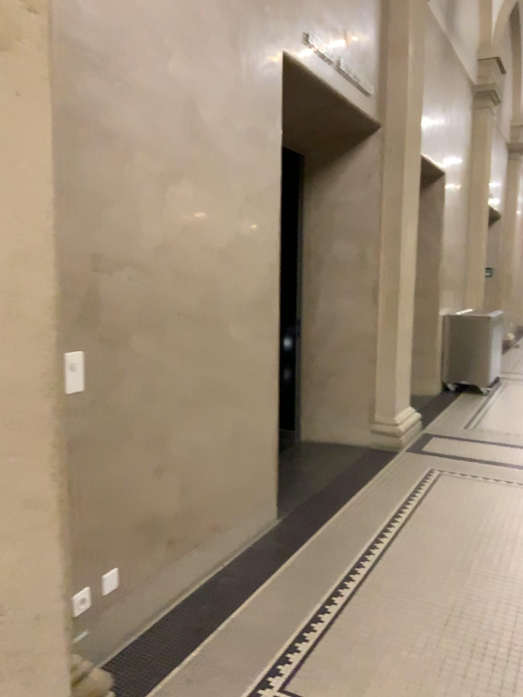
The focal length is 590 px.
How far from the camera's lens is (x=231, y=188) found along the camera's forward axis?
2932 mm

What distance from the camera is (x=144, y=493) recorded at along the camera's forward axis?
2.48 meters

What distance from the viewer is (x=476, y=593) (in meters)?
2.79

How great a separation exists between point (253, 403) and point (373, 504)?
1.19m

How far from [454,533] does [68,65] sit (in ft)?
10.1

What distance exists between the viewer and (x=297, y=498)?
3916 millimetres

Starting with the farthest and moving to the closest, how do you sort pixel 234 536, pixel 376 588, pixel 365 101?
pixel 365 101 > pixel 234 536 > pixel 376 588

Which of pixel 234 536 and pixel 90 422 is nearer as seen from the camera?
pixel 90 422

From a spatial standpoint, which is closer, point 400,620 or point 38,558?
point 38,558

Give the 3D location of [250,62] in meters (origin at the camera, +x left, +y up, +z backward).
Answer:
(0.06, 1.46, -3.02)

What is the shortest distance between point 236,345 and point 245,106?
1.23 m

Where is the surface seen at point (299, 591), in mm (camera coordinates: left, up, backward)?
(-175, -1158, -2773)

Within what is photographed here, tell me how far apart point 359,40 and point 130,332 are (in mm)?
3213

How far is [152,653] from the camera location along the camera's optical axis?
7.64 feet

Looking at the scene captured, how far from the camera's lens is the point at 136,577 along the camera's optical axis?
8.12ft

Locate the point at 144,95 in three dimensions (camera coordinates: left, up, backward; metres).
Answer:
(0.47, 0.99, -2.30)

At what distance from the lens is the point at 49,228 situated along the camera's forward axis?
1.50 metres

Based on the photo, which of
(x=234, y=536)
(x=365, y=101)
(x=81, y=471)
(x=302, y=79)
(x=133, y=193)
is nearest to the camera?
(x=81, y=471)

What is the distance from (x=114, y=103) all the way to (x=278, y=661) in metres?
2.20

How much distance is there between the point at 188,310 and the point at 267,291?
0.77 meters

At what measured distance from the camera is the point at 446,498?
155 inches

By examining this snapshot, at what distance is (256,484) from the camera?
3.40 metres

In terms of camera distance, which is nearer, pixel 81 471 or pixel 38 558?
pixel 38 558
